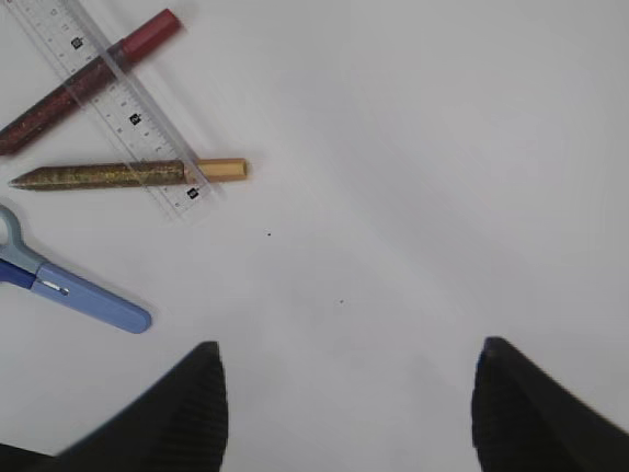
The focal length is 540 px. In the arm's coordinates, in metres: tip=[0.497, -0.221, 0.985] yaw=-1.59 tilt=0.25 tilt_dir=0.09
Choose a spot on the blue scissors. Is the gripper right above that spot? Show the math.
Blue scissors: at (25, 268)
Going straight down, the gripper lands at: (350, 226)
Error right in the image ≈ -0.187 m
Error up in the image ≈ -0.024 m
Image right, in the arm's axes = (cos(yaw), sin(yaw)) = (cos(-1.59), sin(-1.59)) = (-0.019, -1.000)
Image up, in the arm's axes = (-sin(yaw), cos(yaw)) = (1.000, -0.019)
Move = error right × image right + error up × image up = -0.187 × (-0.019, -1.000) + (-0.024) × (1.000, -0.019) = (-0.020, 0.187) m
Target = tip + move = (0.497, -0.221) + (-0.020, 0.187) = (0.477, -0.034) m
Distance to move = √((-0.020)² + 0.187²) = 0.188 m
Lined up (within 0.02 m)? 0.188 ≥ 0.02, so no
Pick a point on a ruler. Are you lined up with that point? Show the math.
Ruler: at (59, 26)
Going straight down, the gripper lands at: (350, 226)
Error right in the image ≈ -0.161 m
Error up in the image ≈ 0.111 m
Image right, in the arm's axes = (cos(yaw), sin(yaw)) = (cos(-1.59), sin(-1.59)) = (-0.019, -1.000)
Image up, in the arm's axes = (-sin(yaw), cos(yaw)) = (1.000, -0.019)
Move = error right × image right + error up × image up = -0.161 × (-0.019, -1.000) + 0.111 × (1.000, -0.019) = (0.114, 0.159) m
Target = tip + move = (0.497, -0.221) + (0.114, 0.159) = (0.611, -0.062) m
Distance to move = √(0.114² + 0.159²) = 0.196 m
Lined up (within 0.02 m)? 0.196 ≥ 0.02, so no
